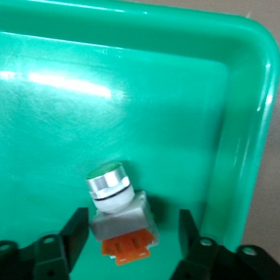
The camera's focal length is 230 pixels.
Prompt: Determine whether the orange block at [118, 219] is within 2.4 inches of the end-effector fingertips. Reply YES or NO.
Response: YES

